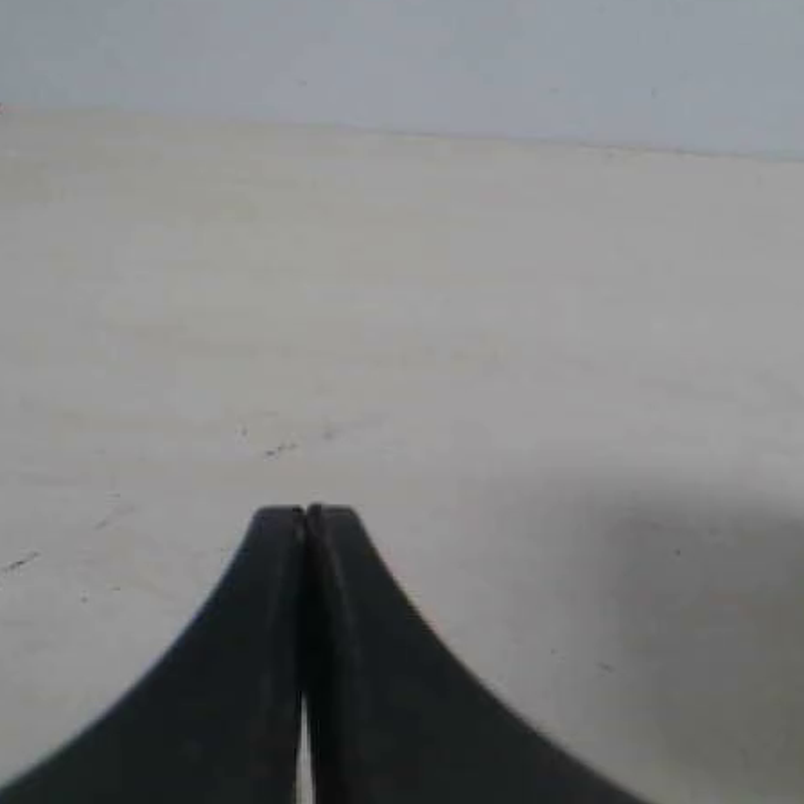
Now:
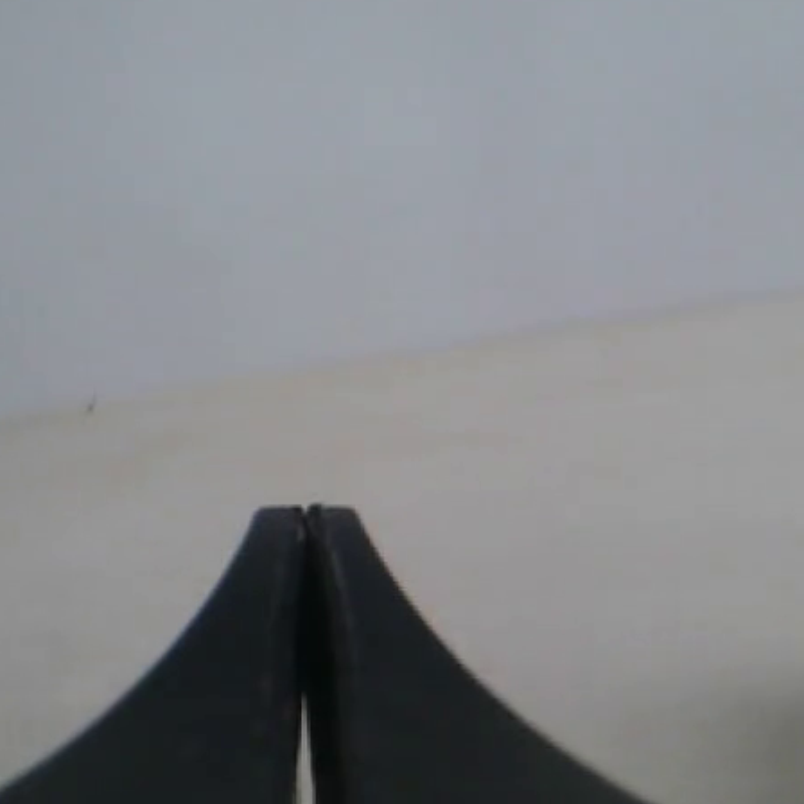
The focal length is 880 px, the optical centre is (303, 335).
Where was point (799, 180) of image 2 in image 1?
[782, 36]
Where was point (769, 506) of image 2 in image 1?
[661, 344]
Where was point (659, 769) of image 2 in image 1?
[506, 549]
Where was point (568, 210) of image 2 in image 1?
[549, 11]
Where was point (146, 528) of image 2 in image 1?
[39, 244]
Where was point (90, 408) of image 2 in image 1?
out of view
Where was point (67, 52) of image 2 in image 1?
out of view
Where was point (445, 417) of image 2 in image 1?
[372, 201]
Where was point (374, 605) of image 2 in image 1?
on the gripper
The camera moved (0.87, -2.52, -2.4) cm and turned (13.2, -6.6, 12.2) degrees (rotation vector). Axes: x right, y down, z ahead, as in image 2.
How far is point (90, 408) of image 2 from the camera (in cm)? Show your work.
Same point in image 1: out of view, so can't triangulate
Depth by eye ≈ 72.2 cm
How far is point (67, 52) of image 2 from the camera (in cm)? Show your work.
Same point in image 1: out of view, so can't triangulate
Depth by eye ≈ 59.4 cm
